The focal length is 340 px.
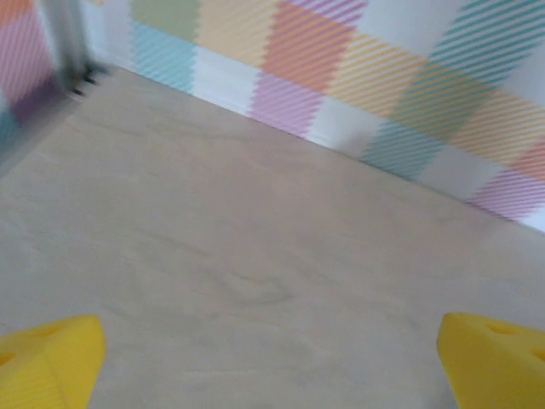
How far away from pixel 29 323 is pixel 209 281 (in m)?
0.152

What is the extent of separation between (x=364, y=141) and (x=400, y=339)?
0.259 m

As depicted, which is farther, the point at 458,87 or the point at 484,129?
the point at 484,129

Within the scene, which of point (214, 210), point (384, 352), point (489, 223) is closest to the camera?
point (384, 352)

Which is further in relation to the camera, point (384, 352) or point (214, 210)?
point (214, 210)

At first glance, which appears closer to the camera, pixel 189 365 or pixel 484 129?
pixel 189 365

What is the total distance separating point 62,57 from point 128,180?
0.234 metres

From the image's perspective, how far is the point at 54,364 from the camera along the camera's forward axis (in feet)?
0.242

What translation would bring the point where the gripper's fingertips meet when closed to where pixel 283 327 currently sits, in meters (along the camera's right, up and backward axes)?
(0.015, -0.083, -0.231)

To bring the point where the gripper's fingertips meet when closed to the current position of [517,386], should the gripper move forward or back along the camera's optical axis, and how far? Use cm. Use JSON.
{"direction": "back", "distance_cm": 2.7}

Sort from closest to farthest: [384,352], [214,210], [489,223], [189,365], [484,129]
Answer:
[189,365] → [384,352] → [214,210] → [484,129] → [489,223]

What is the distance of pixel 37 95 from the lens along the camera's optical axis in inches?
17.69

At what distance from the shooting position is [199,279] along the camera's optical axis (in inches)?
12.98

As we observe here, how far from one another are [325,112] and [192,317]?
0.307 metres

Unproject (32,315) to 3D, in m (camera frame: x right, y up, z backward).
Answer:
(-0.196, -0.092, -0.275)

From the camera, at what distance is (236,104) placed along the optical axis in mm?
476

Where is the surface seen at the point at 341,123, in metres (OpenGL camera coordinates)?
(0.100, 0.112, -0.457)

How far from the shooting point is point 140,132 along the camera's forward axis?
41.8 cm

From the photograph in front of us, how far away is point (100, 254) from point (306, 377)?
0.740ft

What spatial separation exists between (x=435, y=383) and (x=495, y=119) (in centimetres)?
31.0

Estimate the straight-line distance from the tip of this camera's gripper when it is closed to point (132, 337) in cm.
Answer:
23.8

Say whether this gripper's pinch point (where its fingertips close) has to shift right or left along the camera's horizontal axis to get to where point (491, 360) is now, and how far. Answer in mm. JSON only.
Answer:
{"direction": "right", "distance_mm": 48}

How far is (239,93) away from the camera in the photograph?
1.514 ft

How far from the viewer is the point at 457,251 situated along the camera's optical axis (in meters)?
0.439

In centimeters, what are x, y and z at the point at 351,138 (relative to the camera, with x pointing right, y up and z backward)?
(11.7, 9.4, -46.9)

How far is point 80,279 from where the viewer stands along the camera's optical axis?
0.301 metres

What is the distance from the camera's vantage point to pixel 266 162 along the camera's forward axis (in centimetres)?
44.4
